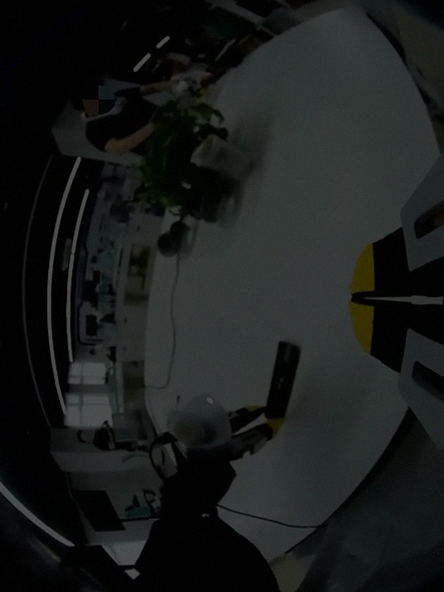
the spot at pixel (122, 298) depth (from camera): 2670 millimeters.
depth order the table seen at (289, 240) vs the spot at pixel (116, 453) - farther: The spot at pixel (116, 453).
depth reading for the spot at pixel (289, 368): 308 millimeters.
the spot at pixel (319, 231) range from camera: 292 millimeters.
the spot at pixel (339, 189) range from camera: 262 millimeters.
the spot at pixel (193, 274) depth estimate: 655 millimeters.
